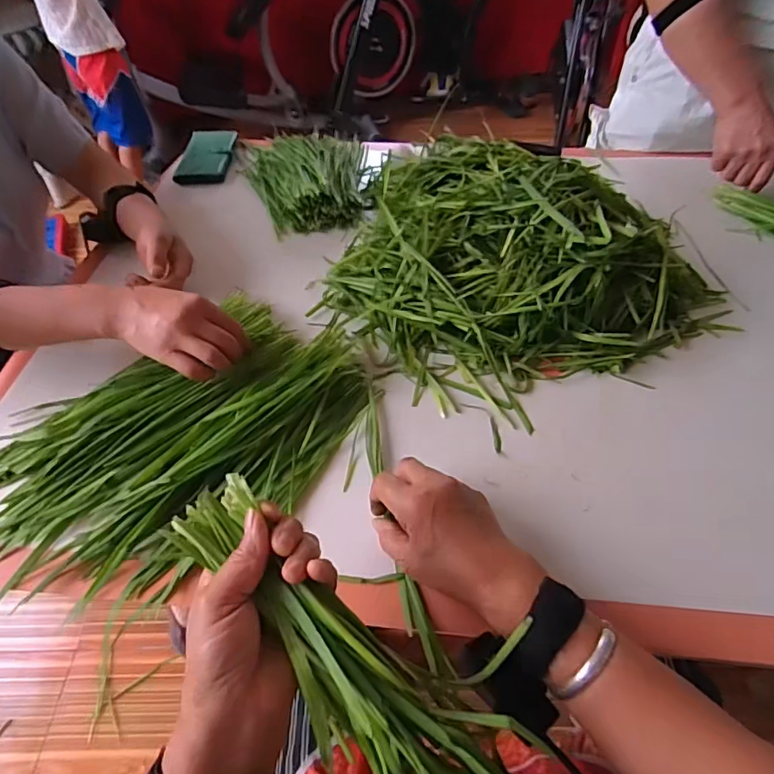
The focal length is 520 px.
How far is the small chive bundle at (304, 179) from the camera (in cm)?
79.7
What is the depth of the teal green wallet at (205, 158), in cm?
85.5
